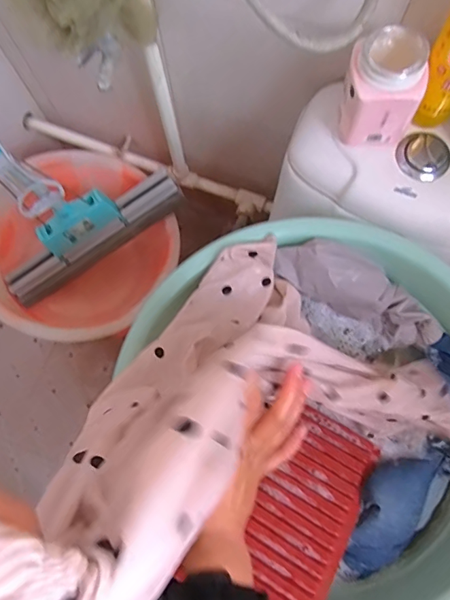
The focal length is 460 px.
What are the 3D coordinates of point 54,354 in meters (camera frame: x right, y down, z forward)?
(-0.438, 0.139, 1.182)

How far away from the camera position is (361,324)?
0.61 m

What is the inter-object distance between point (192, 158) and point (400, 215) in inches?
21.48

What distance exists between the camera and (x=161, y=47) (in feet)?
2.35

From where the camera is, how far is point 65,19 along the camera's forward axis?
509 millimetres

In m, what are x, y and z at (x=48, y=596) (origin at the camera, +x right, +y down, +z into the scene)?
(-0.053, 0.089, 0.137)

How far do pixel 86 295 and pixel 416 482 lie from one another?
746mm

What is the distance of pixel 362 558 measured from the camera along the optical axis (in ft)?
1.70

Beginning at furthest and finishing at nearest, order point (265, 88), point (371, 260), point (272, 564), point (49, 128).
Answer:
point (49, 128)
point (265, 88)
point (371, 260)
point (272, 564)

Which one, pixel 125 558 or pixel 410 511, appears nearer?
pixel 125 558

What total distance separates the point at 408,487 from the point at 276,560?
0.569 feet

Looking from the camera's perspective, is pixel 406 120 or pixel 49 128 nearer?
pixel 406 120

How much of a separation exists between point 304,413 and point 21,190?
528 mm

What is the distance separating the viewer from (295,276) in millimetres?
577

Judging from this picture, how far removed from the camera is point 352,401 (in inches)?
17.28

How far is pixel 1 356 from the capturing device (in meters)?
1.16

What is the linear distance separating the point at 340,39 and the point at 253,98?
0.42m

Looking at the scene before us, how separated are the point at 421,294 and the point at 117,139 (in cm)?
82.0

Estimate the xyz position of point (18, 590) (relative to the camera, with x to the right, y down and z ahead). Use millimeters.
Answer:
(-60, 85, 134)

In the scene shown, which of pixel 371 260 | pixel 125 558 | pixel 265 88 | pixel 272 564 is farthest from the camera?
pixel 265 88

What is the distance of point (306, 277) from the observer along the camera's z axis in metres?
0.57

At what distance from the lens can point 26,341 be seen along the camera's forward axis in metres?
1.17

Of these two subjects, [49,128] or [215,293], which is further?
[49,128]
